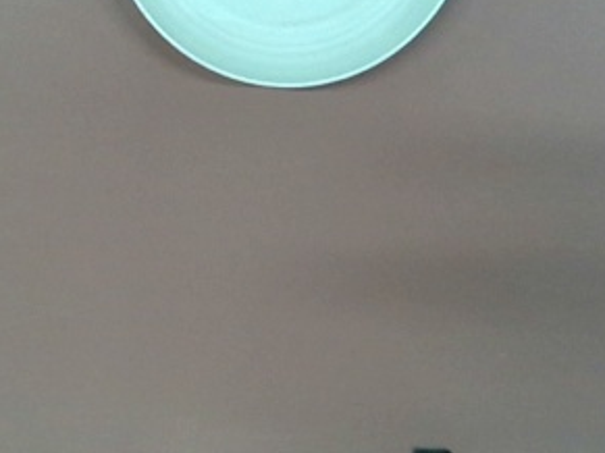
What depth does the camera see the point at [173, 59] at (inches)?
It's about 20.6 inches away.

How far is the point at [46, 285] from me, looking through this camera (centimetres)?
It's about 56.7 centimetres away.

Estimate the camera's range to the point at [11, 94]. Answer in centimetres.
Roughly 52.3 centimetres from the viewpoint.

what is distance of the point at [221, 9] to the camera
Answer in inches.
That's 20.0 inches.

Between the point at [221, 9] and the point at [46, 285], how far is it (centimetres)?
I'd say 23.2 centimetres.

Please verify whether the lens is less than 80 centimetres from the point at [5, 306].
Yes

